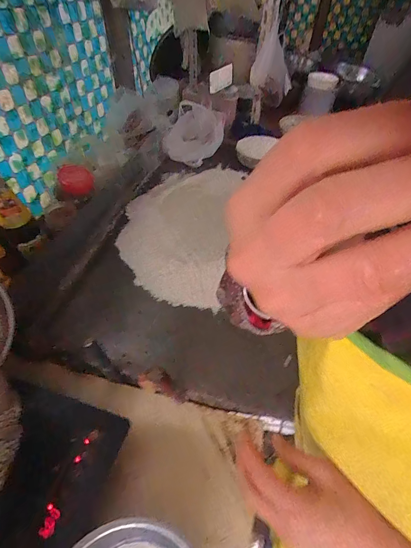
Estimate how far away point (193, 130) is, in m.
1.097
